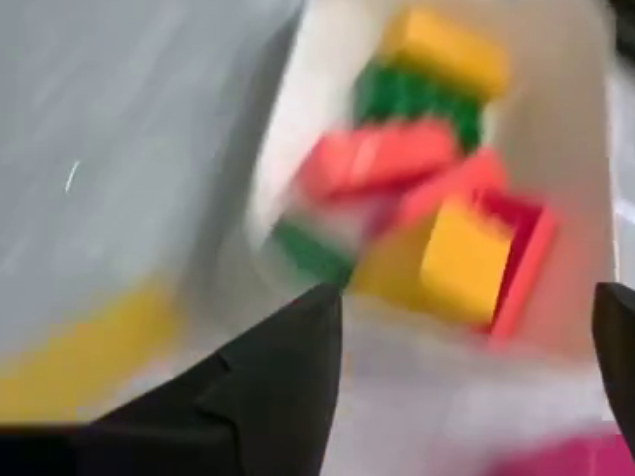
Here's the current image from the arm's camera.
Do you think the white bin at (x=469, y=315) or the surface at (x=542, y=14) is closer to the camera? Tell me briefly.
Going with the white bin at (x=469, y=315).
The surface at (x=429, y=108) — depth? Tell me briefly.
Approximately 272mm.
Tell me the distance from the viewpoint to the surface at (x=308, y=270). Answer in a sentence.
I'd say 224mm.
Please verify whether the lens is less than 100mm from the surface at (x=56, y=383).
no
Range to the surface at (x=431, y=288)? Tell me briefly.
Roughly 174mm.
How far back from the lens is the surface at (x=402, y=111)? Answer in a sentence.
It's roughly 268mm from the lens.
